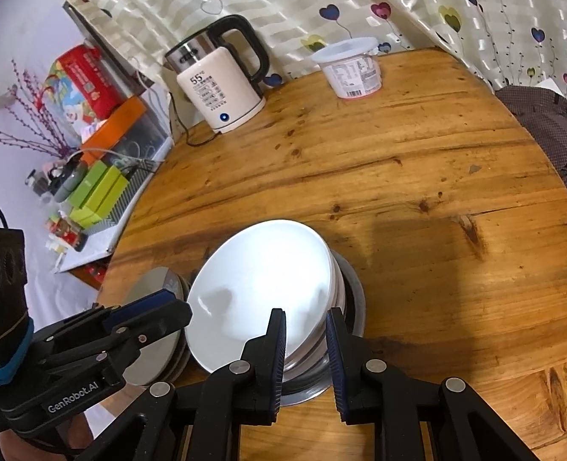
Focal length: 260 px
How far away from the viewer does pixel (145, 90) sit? That's 27.8 in.
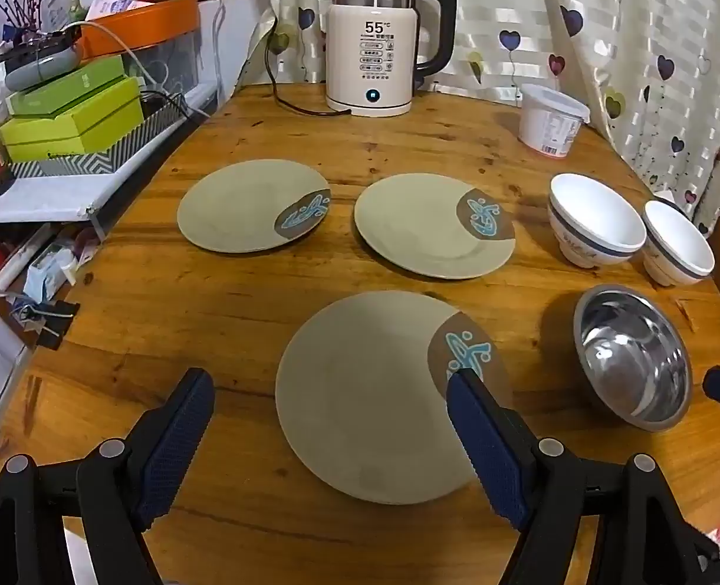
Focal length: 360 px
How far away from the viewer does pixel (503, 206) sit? That's 14.8 in.
